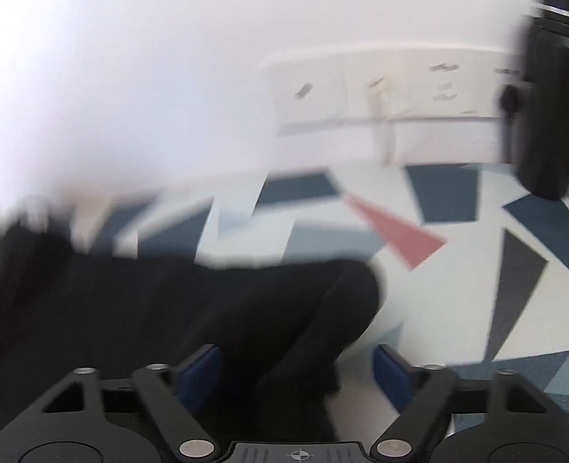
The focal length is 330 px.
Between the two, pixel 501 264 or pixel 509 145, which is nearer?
pixel 501 264

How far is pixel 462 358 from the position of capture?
208mm

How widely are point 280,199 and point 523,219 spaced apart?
0.941 feet

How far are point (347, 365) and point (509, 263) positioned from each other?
0.184m

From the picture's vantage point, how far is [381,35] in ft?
1.055

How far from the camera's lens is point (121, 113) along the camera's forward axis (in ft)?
1.349

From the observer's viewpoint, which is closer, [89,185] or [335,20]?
[335,20]

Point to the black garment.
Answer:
(203,298)

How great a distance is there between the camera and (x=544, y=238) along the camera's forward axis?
27.3 centimetres

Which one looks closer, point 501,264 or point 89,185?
point 501,264

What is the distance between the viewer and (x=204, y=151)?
0.447m

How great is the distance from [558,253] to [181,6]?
486 millimetres

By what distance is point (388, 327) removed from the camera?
0.802 feet

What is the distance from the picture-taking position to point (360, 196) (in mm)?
383

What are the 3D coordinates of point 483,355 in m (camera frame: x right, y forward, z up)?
(0.148, 0.205, -0.088)

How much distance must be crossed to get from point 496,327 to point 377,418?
12.3 centimetres

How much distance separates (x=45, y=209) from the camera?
529 mm

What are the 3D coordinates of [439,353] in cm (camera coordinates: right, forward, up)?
(11.4, 21.6, -8.7)

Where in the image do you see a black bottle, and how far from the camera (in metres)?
(553, 92), 0.240 metres
